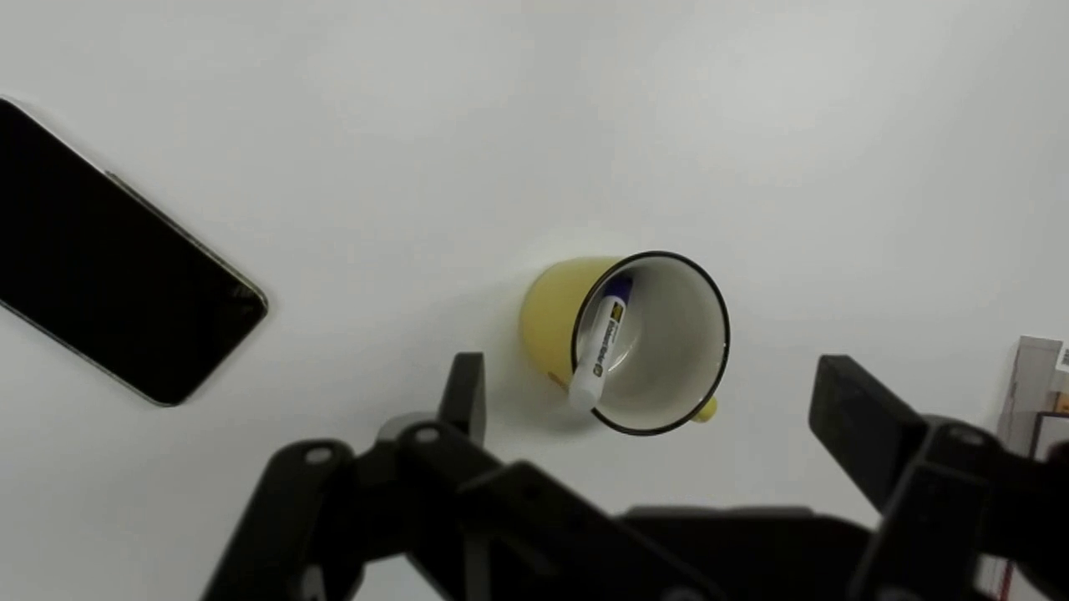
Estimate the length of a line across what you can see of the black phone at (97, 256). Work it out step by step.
True size ≈ 7.5 cm
Opposite edges: (44, 333), (140, 195)
Apparent size = √((140 - 44)² + (333 - 195)²) = 168 px
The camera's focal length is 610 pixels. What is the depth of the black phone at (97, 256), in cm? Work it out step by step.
Depth = focal length × true size / apparent size = 610 × 7.5 / 168 = 27.2 cm
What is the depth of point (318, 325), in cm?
33.1
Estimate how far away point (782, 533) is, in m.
0.092
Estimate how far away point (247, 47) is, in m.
0.304
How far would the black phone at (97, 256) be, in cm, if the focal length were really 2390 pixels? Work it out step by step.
Depth = focal length × true size / apparent size = 2390 × 7.5 / 168 = 106.7 cm
